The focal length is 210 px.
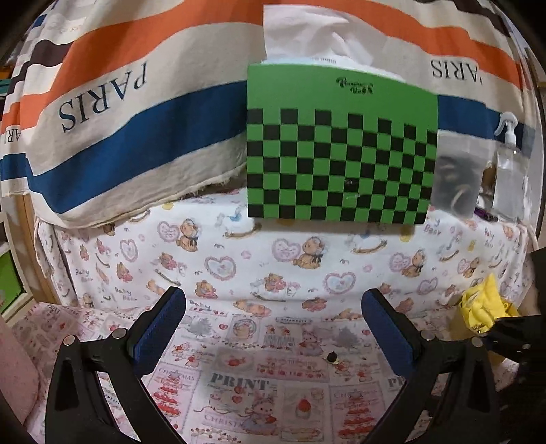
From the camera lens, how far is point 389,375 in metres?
0.151

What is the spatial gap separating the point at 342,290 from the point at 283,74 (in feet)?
0.731

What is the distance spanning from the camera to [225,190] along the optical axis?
25.5 centimetres

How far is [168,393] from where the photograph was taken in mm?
133

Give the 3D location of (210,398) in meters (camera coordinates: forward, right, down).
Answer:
(0.135, -0.054, 0.152)

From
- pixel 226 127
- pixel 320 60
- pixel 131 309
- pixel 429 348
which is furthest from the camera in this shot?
pixel 131 309

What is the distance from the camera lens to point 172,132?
181 millimetres

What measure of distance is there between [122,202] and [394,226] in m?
0.303

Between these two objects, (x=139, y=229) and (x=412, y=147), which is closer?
(x=412, y=147)

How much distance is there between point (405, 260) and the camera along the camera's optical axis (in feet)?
0.669

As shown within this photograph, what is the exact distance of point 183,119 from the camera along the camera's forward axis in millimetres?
179

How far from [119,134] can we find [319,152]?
0.667 ft

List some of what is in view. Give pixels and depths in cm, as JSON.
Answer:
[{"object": "green checked tissue box", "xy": [341, 147], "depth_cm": 15.0}]

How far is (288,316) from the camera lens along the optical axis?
24.9 centimetres

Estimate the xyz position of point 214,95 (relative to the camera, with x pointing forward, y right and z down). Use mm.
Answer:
(181, -59, -138)

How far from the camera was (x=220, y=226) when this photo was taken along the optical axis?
20.9 cm

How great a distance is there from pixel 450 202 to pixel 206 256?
12.61 inches

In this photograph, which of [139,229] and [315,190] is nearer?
[315,190]
